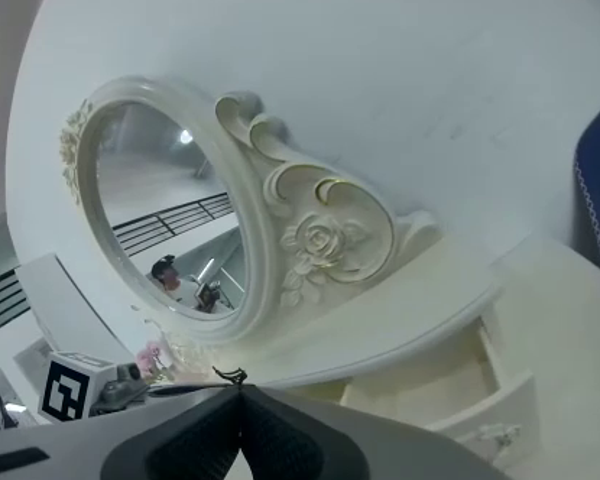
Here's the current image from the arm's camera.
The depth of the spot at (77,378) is 9 cm.
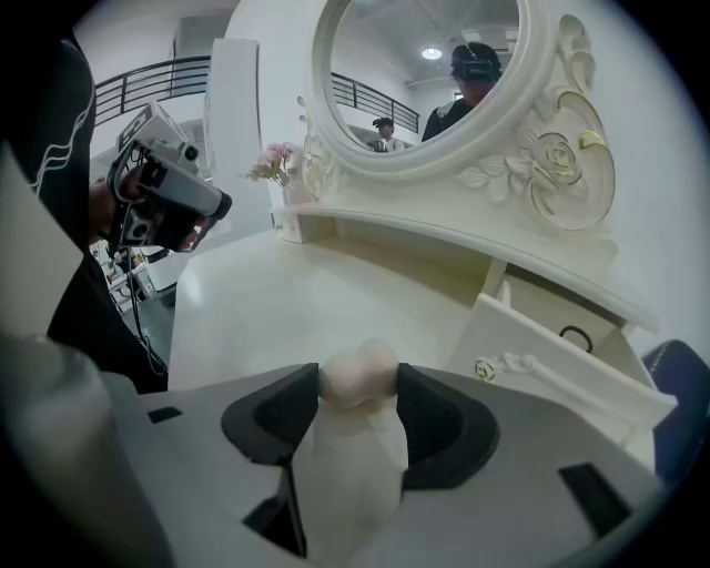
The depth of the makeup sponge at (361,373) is 9 cm.
